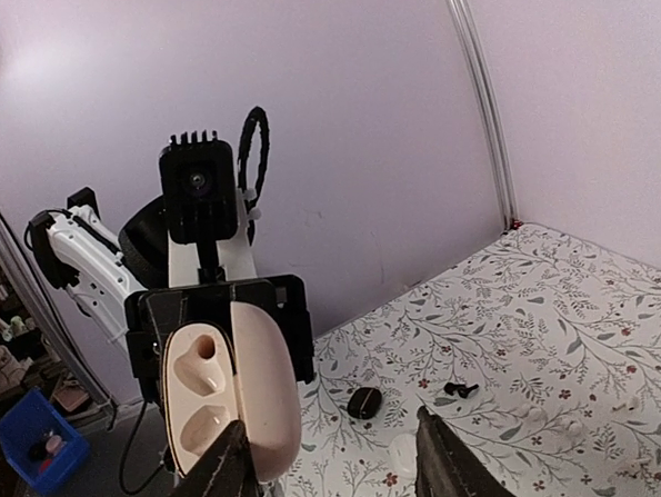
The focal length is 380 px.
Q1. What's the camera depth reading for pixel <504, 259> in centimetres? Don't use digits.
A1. seventy-two centimetres

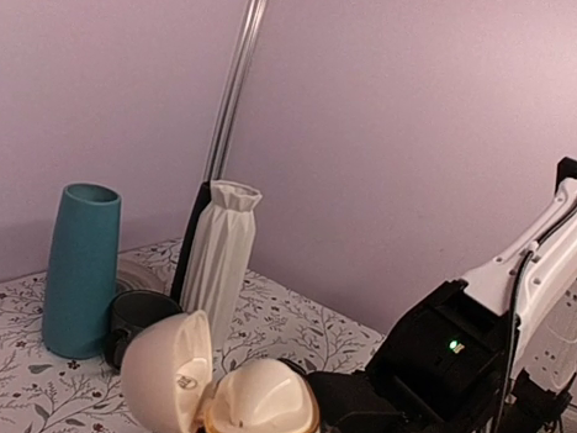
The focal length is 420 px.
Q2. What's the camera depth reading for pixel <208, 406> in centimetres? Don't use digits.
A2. seven centimetres

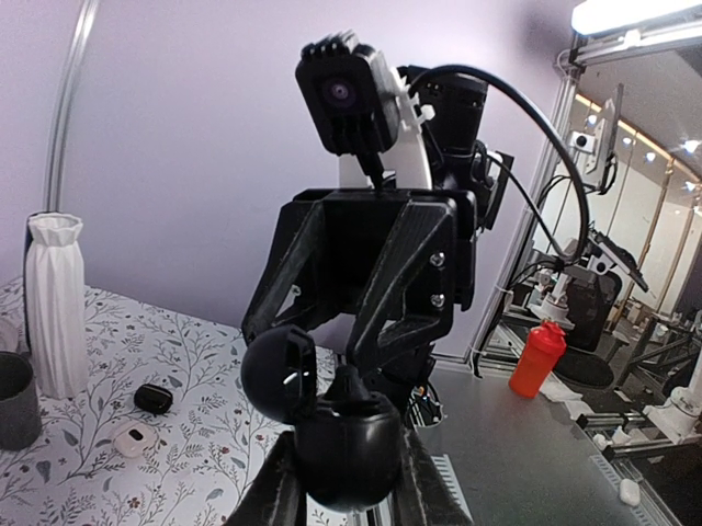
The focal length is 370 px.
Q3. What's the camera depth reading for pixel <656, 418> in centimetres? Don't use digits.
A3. sixty-seven centimetres

